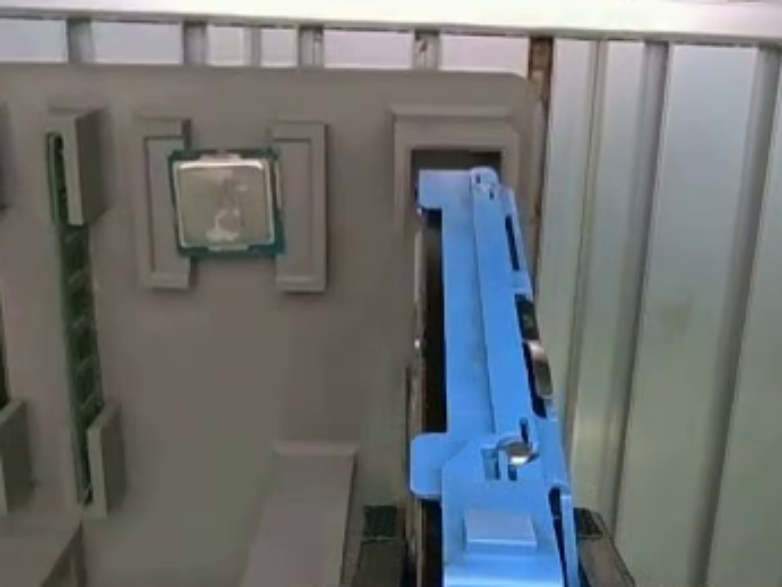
Is the processor chip too wide for the robot's fingers, which open to 1 centimeter?
A: No
B: Yes
=> B
Does the processor chip need to move down or up in the image so that it reaches the grey parts tray at x=153, y=388?
A: down
B: up
=> A
